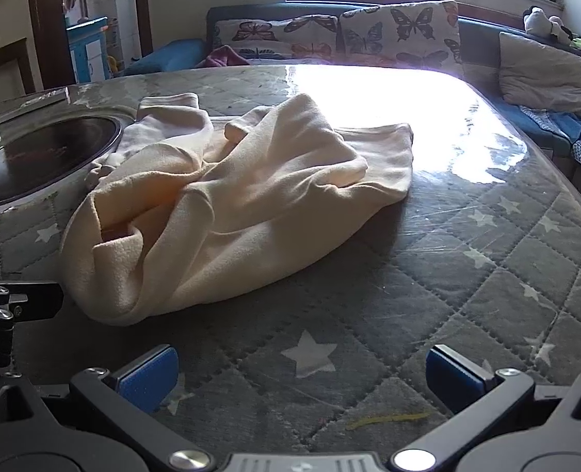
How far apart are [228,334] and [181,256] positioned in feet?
0.15

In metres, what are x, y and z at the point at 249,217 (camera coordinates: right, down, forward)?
(-0.024, -0.011, 0.226)

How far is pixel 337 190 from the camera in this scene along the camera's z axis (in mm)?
222

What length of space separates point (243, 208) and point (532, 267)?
193 mm

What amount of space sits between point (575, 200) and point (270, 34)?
5.708 feet

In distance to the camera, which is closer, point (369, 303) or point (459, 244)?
point (369, 303)

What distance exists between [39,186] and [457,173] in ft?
1.34

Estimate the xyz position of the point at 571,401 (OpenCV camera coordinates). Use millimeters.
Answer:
(60, 35, 59)

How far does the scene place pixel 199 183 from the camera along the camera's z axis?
0.637 feet

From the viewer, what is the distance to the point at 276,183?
23.9cm

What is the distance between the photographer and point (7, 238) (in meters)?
0.26

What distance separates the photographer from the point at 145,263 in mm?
161

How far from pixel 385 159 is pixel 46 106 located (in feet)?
2.04

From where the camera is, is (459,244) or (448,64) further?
(448,64)

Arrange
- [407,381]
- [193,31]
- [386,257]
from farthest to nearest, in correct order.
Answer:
[193,31] → [386,257] → [407,381]

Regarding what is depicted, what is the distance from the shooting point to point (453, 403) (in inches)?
3.90

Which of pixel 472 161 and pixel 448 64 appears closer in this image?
pixel 472 161

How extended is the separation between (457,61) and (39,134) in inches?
74.29

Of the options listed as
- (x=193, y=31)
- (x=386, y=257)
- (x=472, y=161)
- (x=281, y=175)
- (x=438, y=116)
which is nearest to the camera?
(x=386, y=257)

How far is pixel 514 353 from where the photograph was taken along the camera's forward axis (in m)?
0.17

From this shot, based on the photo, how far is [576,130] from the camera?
1337mm

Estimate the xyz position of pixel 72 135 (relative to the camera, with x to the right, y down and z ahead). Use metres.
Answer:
(-0.289, -0.135, 0.437)

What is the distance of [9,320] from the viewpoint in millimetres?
101
